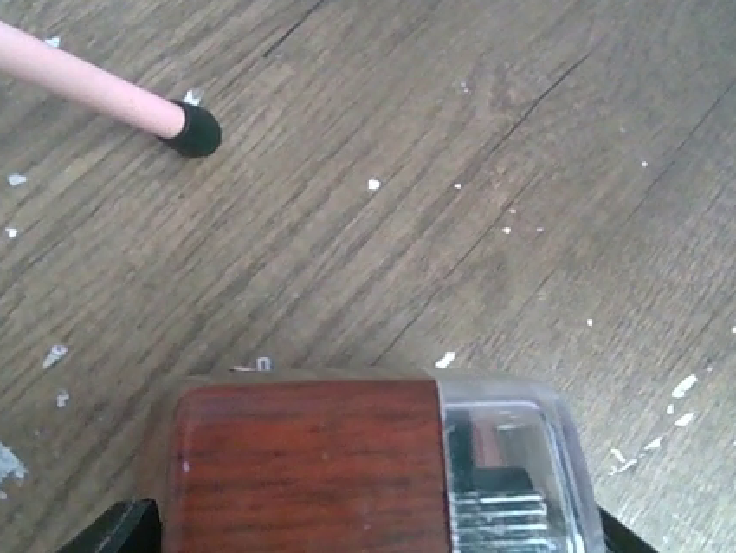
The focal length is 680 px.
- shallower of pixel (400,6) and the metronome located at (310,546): metronome located at (310,546)
